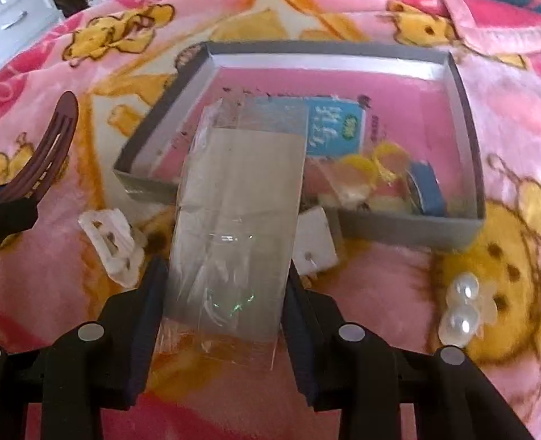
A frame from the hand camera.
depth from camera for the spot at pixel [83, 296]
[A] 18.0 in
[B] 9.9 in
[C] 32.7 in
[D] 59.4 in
[B]
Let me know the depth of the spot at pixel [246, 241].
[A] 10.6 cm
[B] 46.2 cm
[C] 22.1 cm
[A]
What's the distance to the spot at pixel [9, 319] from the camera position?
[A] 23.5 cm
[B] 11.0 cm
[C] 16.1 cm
[A]
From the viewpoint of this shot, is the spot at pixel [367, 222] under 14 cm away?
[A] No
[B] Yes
[A]
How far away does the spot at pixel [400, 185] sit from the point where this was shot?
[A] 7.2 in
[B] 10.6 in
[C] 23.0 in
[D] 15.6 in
[B]
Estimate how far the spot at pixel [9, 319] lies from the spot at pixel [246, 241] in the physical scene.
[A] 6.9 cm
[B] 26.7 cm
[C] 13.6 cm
[B]
